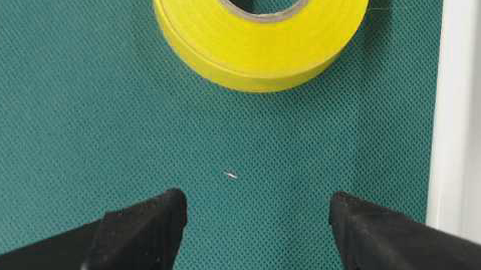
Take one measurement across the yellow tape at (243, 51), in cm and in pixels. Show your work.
True span: about 6.9 cm
Opposite edges: (156, 13), (365, 13)
Span in the image = 365 - 156 = 209 px
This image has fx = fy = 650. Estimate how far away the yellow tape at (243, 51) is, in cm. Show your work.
Depth = focal length * true span / span in the image = 650 * 6.9 / 209 = 21.5 cm
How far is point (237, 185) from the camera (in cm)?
22.5
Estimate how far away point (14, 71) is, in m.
0.220
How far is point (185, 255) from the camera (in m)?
0.220
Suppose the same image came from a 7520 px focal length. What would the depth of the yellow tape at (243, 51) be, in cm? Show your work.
Depth = focal length * true span / span in the image = 7520 * 6.9 / 209 = 248.3 cm
